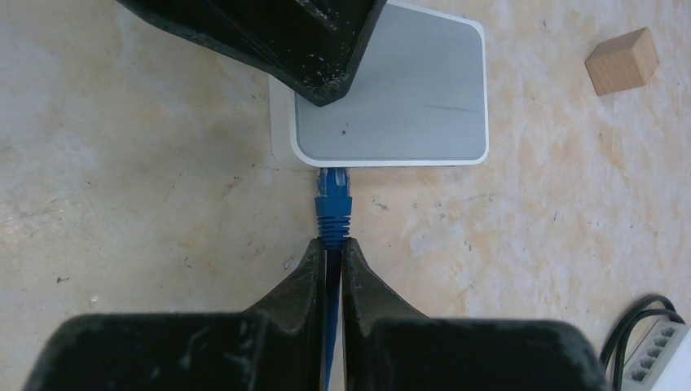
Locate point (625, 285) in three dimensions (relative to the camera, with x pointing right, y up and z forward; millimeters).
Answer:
(231, -72, 288)

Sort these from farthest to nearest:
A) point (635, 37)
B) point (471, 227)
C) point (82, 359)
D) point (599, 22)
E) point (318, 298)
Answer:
point (599, 22) → point (635, 37) → point (471, 227) → point (318, 298) → point (82, 359)

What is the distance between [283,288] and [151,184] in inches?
2.59

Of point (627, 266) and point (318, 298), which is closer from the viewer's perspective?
point (318, 298)

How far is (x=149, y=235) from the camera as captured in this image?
12.2 cm

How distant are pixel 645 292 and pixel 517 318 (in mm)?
178

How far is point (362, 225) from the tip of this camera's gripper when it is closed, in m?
0.02

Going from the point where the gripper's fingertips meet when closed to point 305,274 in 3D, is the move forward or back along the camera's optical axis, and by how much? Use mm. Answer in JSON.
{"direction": "back", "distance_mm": 47}

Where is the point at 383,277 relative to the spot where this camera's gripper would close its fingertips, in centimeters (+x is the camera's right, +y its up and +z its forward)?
(2.2, -1.8, 2.1)

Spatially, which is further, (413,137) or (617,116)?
(617,116)

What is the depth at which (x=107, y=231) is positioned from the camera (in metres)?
0.12

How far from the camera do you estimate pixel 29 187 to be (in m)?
0.11

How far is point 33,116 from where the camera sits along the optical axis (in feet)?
0.35

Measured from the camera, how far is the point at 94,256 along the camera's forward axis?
0.375ft

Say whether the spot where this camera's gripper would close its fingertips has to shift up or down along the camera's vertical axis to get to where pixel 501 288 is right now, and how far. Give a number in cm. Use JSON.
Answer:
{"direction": "down", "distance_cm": 3.4}

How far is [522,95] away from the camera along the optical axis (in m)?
0.22

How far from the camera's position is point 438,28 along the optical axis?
0.16m

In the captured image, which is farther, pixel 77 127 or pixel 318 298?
pixel 77 127

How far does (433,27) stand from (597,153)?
0.19 meters

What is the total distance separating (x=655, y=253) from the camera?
0.32m

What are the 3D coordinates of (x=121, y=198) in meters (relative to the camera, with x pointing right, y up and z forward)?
(-0.076, 0.000, 0.118)

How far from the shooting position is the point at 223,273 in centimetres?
13.4

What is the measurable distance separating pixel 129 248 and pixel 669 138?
0.44 m

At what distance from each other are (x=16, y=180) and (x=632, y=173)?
0.39m

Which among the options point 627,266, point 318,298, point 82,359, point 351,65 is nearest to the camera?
point 82,359

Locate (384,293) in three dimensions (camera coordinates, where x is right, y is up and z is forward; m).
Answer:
(0.010, -0.024, 0.090)

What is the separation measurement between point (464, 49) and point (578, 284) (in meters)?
0.20
